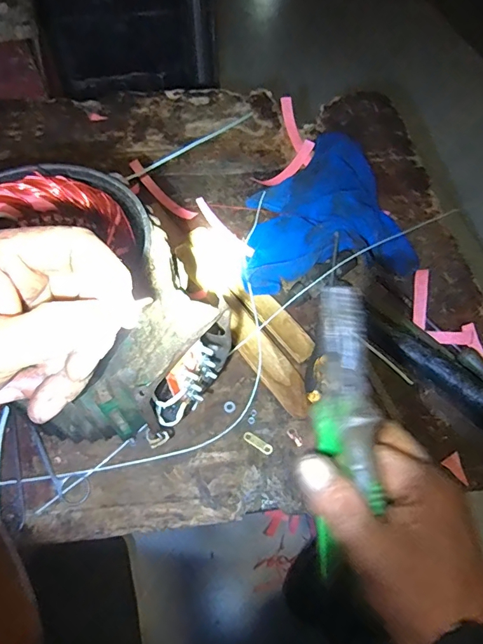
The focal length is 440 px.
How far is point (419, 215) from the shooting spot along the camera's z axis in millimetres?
658

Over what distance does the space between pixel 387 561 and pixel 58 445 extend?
36.9 centimetres

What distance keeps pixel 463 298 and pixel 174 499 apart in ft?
1.440

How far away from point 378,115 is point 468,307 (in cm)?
40.4

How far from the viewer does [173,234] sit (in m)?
0.612

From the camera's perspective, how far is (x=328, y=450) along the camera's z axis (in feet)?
0.904

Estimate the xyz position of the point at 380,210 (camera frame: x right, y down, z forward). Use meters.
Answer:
(0.200, -0.161, 0.629)

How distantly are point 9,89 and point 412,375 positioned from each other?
80.6cm

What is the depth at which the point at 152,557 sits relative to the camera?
2.891 feet

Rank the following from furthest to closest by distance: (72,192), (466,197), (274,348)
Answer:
(466,197) > (274,348) > (72,192)

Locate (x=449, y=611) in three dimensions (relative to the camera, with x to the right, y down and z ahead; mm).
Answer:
(98, 137, 207)

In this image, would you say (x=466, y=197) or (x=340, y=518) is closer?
(x=340, y=518)

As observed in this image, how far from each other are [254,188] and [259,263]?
0.172 metres

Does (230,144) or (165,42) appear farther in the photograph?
(165,42)

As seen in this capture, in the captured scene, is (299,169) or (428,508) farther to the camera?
(299,169)

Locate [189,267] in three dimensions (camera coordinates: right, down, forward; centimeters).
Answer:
(-7.0, -7.3, 58.2)

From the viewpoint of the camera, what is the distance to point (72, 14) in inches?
42.95

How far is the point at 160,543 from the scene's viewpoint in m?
0.897

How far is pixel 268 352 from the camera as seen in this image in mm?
519

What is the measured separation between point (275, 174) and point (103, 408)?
1.591ft

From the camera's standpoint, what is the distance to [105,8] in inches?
42.77

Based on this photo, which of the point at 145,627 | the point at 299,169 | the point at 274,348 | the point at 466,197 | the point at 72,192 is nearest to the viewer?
the point at 72,192

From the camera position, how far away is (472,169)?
178.5 cm
